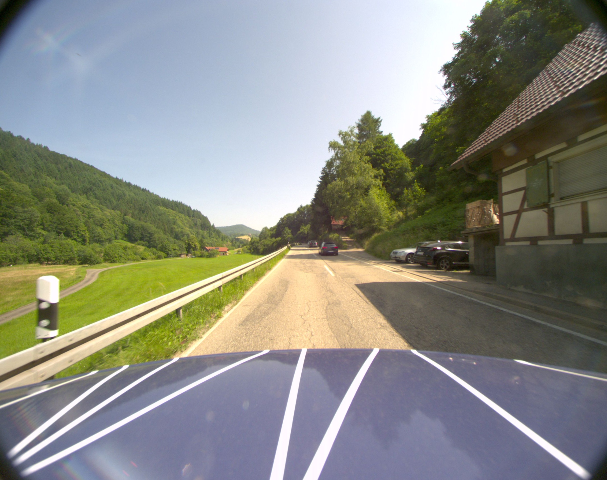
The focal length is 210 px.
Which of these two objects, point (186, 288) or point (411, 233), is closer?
point (411, 233)

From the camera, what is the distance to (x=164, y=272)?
70140mm

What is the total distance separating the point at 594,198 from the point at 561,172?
0.91 meters

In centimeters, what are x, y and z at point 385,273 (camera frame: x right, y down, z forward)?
(424, 162, 1124)

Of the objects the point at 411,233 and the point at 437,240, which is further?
the point at 411,233

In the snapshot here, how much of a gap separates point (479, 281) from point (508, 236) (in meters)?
4.25

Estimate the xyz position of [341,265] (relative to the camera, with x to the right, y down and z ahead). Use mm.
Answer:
(2567, 1605, 14771)

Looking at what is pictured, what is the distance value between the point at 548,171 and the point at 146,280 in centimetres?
7095

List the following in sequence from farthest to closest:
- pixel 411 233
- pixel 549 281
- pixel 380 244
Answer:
pixel 380 244, pixel 411 233, pixel 549 281

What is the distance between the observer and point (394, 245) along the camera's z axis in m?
17.9

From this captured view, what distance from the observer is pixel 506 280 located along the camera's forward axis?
6.06 m

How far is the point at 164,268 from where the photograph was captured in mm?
79685

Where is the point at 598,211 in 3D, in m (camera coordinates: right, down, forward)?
(5.81, -0.61, 4.21)

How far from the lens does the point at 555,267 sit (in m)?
4.90

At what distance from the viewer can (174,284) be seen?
50.4 metres

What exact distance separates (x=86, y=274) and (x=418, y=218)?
94.9 meters

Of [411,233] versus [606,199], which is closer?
[606,199]

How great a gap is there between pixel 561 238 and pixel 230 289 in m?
8.68

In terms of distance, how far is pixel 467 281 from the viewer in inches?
363

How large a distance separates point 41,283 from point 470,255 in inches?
3413

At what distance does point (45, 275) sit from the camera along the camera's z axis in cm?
6241

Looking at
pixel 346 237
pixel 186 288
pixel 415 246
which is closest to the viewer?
pixel 415 246

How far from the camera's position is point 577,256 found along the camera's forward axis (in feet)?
14.7
